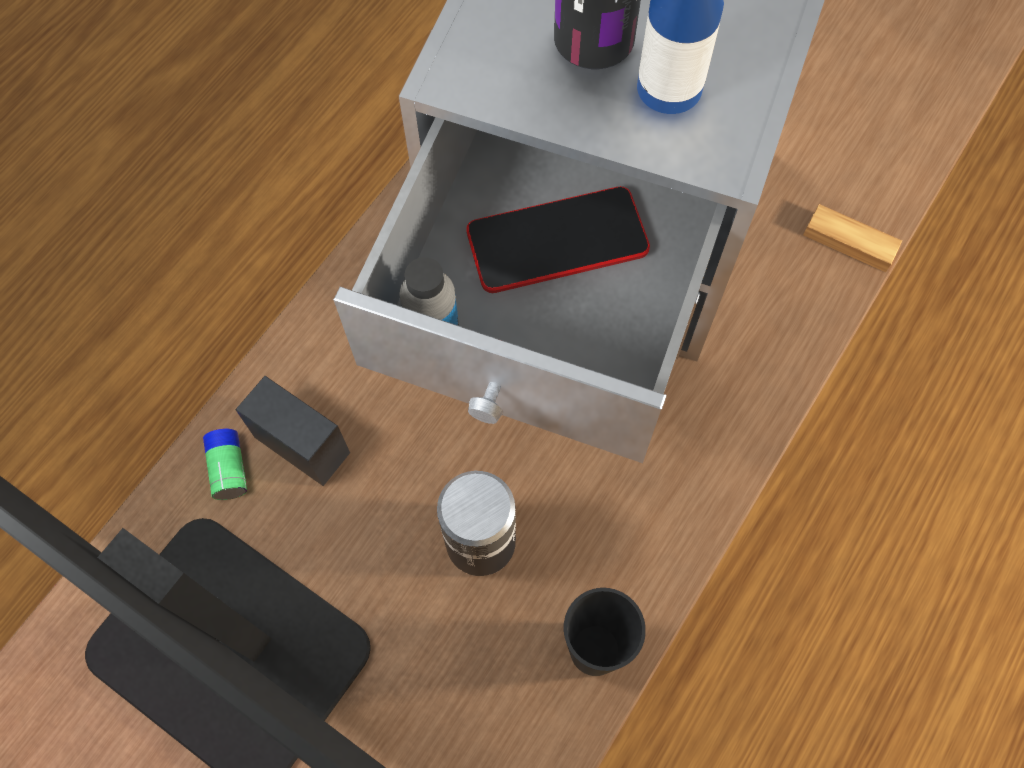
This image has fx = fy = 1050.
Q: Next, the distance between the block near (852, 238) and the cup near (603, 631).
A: ~0.487 m.
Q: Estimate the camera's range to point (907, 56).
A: ~1.209 m.
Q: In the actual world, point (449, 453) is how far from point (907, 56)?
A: ~0.708 m.
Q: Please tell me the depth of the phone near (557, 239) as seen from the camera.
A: ~0.930 m.
